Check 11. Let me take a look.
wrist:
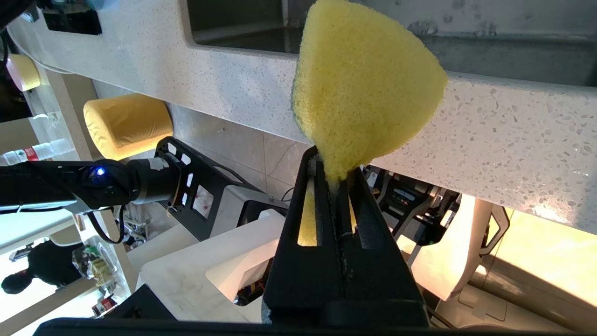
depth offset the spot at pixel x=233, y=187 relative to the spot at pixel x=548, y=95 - 31.6 cm
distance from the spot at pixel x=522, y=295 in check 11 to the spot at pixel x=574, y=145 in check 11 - 119.4 cm
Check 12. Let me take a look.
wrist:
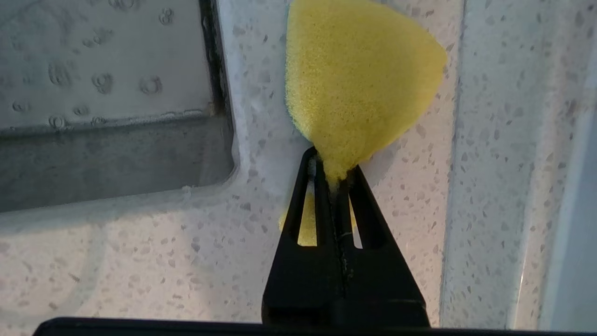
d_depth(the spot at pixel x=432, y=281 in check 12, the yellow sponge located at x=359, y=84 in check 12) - 5.4 cm
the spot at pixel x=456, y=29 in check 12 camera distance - 12.6 cm
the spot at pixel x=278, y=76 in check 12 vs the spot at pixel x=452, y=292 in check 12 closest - the spot at pixel x=278, y=76 in check 12
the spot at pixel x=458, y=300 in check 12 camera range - 15.8 cm
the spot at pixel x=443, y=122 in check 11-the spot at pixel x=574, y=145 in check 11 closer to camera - the spot at pixel x=574, y=145 in check 11
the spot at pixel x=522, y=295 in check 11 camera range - 110.5 cm
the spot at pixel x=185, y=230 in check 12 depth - 13.6 cm
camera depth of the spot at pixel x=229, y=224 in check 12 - 14.0 cm
